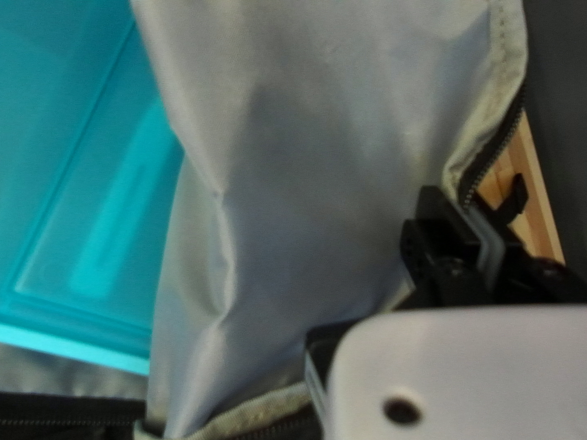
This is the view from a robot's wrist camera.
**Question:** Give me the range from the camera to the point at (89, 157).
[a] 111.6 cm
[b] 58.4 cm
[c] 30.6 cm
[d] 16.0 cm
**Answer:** d

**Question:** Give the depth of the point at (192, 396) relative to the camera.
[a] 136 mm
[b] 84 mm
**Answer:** a

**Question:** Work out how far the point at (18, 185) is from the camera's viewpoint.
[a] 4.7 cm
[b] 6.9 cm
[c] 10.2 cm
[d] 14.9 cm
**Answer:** d

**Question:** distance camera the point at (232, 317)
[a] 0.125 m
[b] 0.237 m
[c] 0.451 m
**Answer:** a

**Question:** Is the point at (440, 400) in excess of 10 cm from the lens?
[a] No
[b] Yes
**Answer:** a

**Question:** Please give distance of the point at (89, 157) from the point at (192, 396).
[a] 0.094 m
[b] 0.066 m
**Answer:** a

